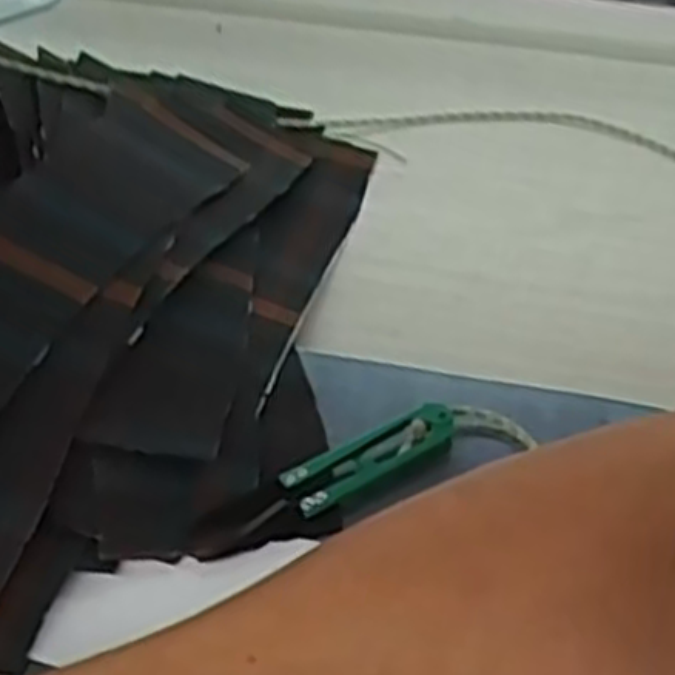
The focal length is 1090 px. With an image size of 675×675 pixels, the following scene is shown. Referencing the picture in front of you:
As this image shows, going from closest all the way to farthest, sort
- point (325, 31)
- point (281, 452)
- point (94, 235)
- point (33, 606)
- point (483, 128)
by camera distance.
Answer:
point (33, 606) < point (281, 452) < point (94, 235) < point (483, 128) < point (325, 31)

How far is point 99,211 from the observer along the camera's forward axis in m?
0.473

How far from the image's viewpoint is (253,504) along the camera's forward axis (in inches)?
15.62

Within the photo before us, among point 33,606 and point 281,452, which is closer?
point 33,606

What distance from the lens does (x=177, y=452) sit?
404mm

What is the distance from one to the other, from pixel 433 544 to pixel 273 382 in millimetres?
160

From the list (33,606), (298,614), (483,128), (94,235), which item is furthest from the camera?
(483,128)

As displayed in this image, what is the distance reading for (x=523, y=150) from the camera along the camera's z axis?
22.76 inches

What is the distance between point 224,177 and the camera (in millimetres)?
523

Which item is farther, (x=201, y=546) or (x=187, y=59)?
(x=187, y=59)

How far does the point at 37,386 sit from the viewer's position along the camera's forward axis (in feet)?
1.340

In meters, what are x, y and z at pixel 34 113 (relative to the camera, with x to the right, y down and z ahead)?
(-0.135, -0.100, 0.527)

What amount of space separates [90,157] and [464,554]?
0.289m

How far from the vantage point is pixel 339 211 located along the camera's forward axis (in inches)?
21.37

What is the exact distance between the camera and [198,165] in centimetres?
52.6

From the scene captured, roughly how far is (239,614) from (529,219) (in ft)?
1.000

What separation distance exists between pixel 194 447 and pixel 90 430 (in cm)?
3.7

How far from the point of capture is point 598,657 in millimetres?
289

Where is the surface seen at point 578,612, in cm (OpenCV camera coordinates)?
(6.6, 7.5, 28.6)

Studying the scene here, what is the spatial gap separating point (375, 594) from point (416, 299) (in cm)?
22.9

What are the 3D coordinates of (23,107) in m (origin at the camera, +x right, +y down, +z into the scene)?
(-0.140, -0.103, 0.528)

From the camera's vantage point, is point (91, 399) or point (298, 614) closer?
point (298, 614)

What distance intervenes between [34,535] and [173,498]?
0.048 meters
